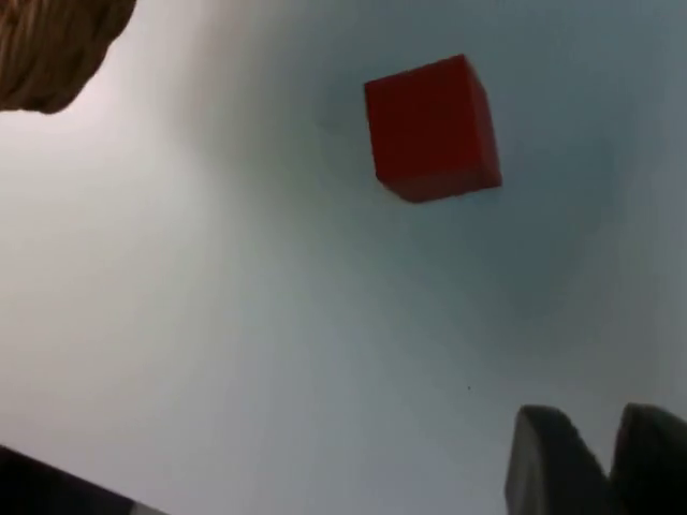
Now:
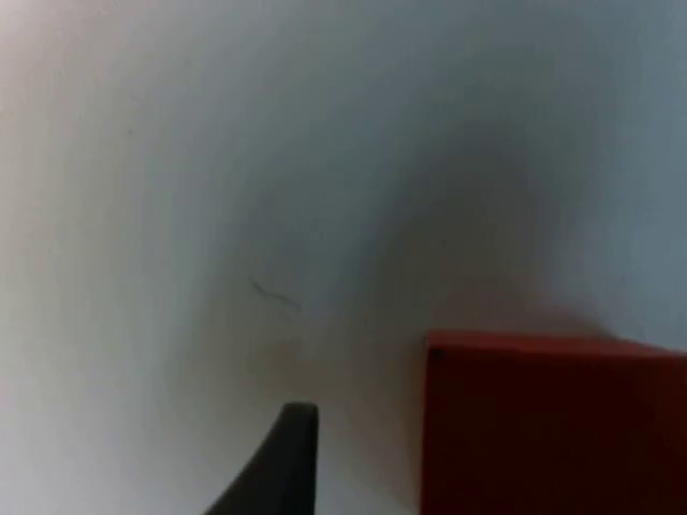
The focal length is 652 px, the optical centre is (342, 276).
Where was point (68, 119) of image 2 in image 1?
[237, 86]
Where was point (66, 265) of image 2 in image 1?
[245, 147]
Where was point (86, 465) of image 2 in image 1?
[266, 229]
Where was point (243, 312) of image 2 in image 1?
[320, 143]
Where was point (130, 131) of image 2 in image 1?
[263, 82]
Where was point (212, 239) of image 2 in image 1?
[302, 116]
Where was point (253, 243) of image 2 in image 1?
[320, 112]
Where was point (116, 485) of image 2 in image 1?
[280, 234]
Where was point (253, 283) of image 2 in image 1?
[323, 129]
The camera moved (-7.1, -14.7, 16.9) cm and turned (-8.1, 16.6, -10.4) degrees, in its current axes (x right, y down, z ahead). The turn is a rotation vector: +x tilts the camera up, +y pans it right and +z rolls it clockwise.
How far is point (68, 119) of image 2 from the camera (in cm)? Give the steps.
Same point in image 1: (237, 86)
Lens distortion: small
Corrected for the turn = (237, 86) rotated by (8.1, -16.6, 10.4) degrees = (68, -79)
Shift in y = -79 - 119 = -198 px
Pixels from centre = -79 - 276 = -355 px
Depth = (focal length * move down - pixels from centre * move ahead) / shift = (652 * (-14.7) - (-355) * 16.9) / (-198) = (-9584.4 - (-5999.5)) / (-198) = -3584.9 / (-198) = 18.1 cm
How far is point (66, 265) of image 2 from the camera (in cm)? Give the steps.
Same point in image 1: (245, 147)
Lens distortion: small
Corrected for the turn = (245, 147) rotated by (8.1, -16.6, 10.4) degrees = (67, -5)
Shift in y = -5 - 265 = -270 px
Pixels from centre = -5 - 276 = -281 px
Depth = (focal length * move down - pixels from centre * move ahead) / shift = (652 * (-14.7) - (-281) * 16.9) / (-270) = (-9584.4 - (-4748.9)) / (-270) = -4835.5 / (-270) = 17.9 cm
